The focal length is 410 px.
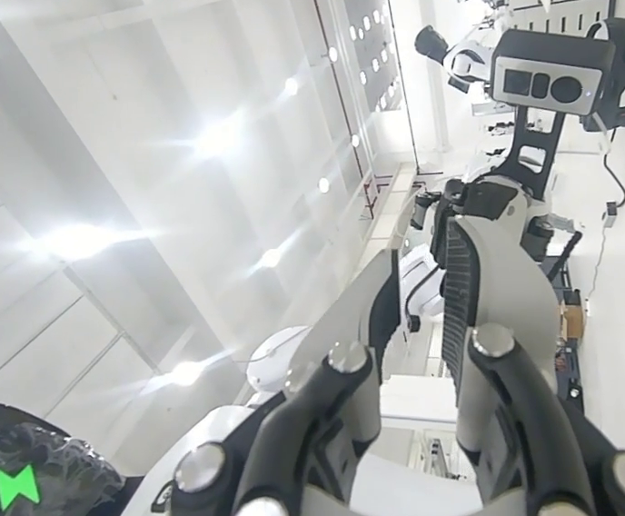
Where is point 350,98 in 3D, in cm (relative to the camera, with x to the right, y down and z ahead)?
(72.4, -277.5, 701.5)

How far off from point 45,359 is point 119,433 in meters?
1.00

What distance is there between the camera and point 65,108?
3.98 meters

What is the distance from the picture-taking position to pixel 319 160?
654.2cm

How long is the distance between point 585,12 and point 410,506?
3739mm

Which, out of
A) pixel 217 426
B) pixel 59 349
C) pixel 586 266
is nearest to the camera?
pixel 217 426

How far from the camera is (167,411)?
195.89 inches

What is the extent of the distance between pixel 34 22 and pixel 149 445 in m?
3.97

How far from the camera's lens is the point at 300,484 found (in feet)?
0.23

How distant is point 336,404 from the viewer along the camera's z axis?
8.2 centimetres

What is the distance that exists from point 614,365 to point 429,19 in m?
5.90

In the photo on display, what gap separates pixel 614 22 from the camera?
6.757 ft

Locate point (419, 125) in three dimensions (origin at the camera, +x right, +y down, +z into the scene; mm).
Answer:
(1986, -2414, 7077)

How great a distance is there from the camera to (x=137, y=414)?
4.77 meters

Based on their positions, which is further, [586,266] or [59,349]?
[59,349]

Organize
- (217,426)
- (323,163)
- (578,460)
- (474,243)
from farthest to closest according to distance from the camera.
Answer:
1. (323,163)
2. (217,426)
3. (474,243)
4. (578,460)

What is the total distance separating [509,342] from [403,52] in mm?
7617

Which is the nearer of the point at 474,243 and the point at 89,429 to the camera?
the point at 474,243

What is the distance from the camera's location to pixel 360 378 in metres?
0.09

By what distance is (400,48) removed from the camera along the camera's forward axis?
21.816 feet

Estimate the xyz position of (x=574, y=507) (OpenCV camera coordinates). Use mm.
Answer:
(40, 38, 54)

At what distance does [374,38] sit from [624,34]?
5469mm

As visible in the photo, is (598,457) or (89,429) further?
(89,429)
